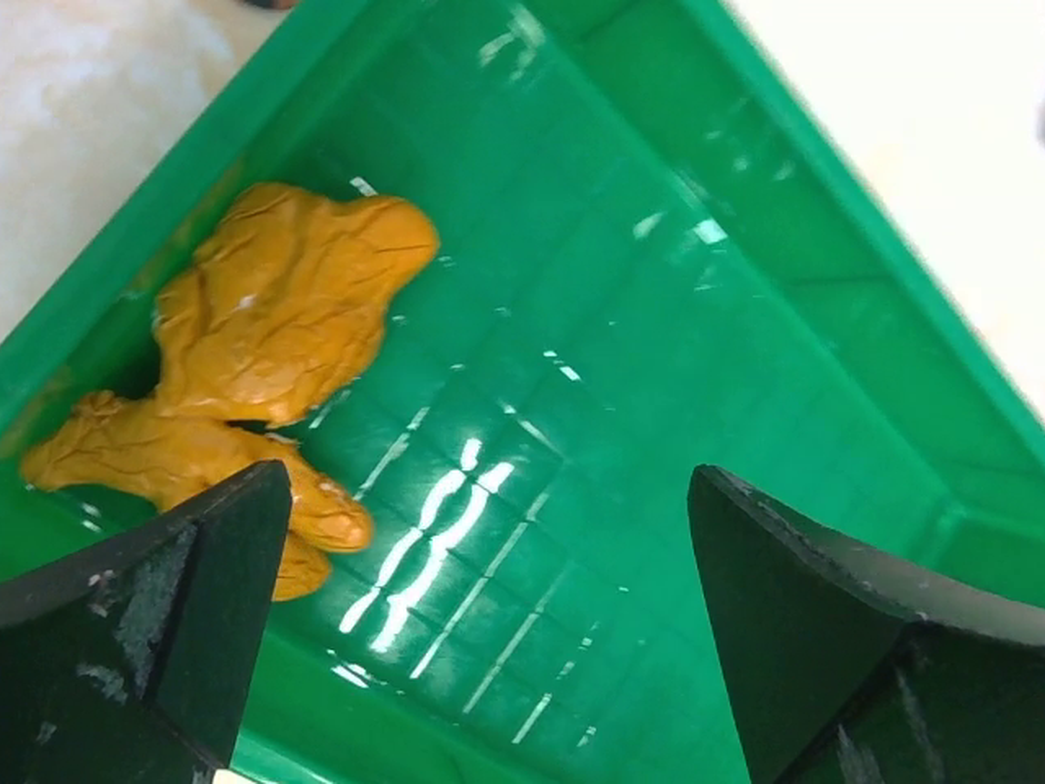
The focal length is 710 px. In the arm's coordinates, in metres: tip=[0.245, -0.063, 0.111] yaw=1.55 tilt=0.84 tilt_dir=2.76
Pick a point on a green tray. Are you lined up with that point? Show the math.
Green tray: at (676, 311)
Spot straight below the gripper: (378, 423)
Error right in the image ≈ 0.117 m
Error up in the image ≈ 0.039 m
Image right, in the arm's axes = (cos(yaw), sin(yaw)) = (cos(1.55), sin(1.55)) = (0.021, 1.000)
Image up, in the arm's axes = (-sin(yaw), cos(yaw)) = (-1.000, 0.021)
Move = error right × image right + error up × image up = 0.117 × (0.021, 1.000) + 0.039 × (-1.000, 0.021) = (-0.037, 0.118) m
New position = tip + move = (0.245, -0.063) + (-0.037, 0.118) = (0.208, 0.055) m
Length of the move = √((-0.037)² + 0.118²) = 0.124 m
Lined up (within 0.02 m)? 0.124 ≥ 0.02, so no
